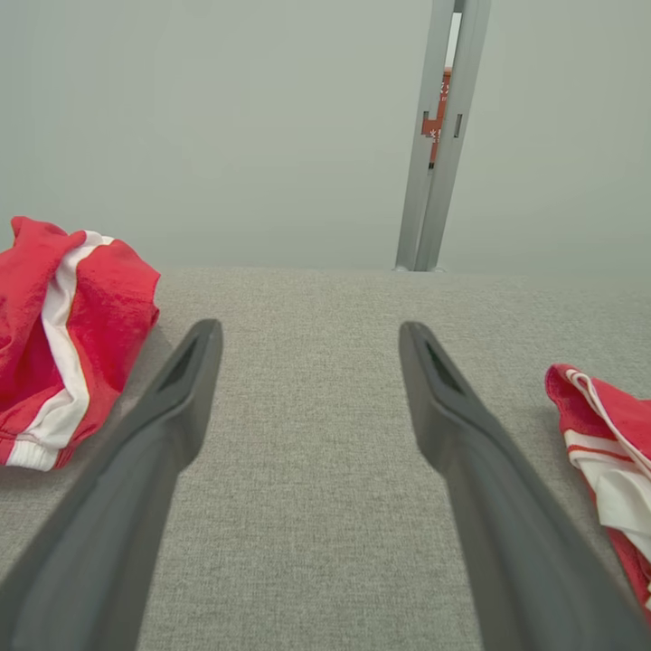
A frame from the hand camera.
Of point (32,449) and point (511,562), point (511,562) is higher.
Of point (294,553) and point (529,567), point (529,567) is higher.
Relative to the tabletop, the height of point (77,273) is 0.08 m.
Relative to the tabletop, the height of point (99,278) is 0.08 m.
